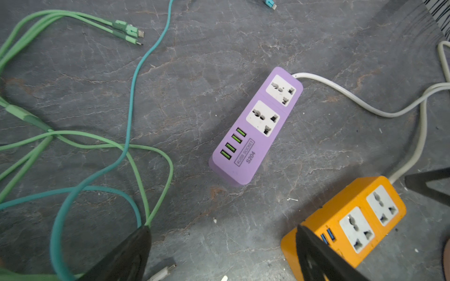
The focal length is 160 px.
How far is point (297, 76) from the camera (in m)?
0.255
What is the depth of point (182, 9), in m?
0.253
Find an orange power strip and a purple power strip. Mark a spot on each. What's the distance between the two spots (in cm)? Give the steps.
Orange power strip: pixel (355, 219), depth: about 17.6 cm
Purple power strip: pixel (236, 158), depth: about 17.0 cm
Gap in the image plane: about 14.9 cm
Depth gap = 17.6 - 17.0 = 0.6 cm
Distance = sqrt(gap in the image plane^2 + depth gap^2) = sqrt(14.9^2 + 0.6^2) = 14.9 cm
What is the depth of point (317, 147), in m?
0.230
